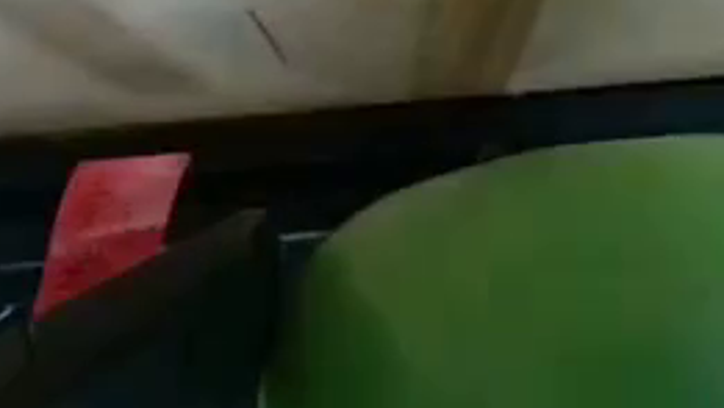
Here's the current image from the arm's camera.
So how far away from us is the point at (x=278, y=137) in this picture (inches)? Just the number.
5.4

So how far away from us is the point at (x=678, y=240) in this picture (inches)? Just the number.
3.2

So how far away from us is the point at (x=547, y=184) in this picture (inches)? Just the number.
3.4

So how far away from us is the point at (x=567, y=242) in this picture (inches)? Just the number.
3.2

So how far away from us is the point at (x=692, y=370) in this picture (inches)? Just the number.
3.0

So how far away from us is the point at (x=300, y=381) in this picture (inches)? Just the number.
3.7

